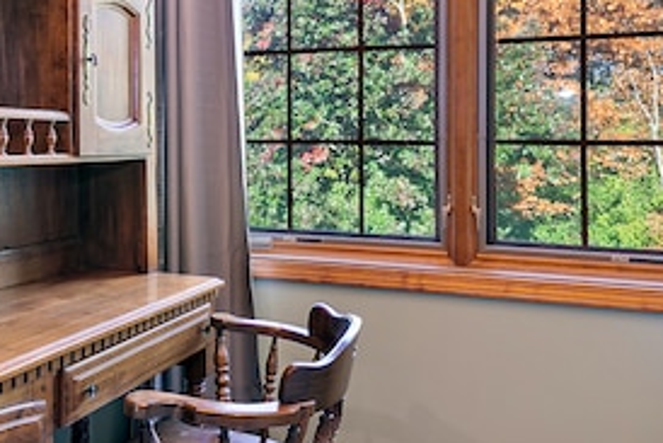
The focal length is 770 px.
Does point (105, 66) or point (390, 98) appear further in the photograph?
point (390, 98)

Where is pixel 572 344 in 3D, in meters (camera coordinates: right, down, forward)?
(0.66, 0.34, 2.23)

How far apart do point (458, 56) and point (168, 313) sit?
1.16 meters

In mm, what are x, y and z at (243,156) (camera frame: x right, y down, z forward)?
(-278, -206, 2354)

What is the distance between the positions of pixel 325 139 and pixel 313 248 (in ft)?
1.17

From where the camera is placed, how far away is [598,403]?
2.23 m

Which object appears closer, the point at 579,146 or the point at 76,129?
the point at 76,129

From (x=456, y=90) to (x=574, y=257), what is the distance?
597 mm

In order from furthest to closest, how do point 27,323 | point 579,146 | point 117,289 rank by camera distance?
point 579,146
point 117,289
point 27,323

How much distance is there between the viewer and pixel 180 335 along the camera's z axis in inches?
74.4

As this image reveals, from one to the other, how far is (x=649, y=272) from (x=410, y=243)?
2.23 ft

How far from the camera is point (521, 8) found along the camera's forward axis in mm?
2292

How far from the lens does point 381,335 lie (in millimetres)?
2403

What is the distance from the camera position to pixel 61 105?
174 cm

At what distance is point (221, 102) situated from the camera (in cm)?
234

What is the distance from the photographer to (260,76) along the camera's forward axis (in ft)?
8.31

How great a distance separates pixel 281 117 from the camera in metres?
2.53

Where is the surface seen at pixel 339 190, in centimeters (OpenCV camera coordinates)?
(2, -11, 252)

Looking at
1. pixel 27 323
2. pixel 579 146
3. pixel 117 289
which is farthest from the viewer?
pixel 579 146

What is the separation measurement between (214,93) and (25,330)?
1.04m

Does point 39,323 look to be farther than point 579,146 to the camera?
No

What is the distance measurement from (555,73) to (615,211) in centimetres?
43

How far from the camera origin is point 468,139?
2.35 m
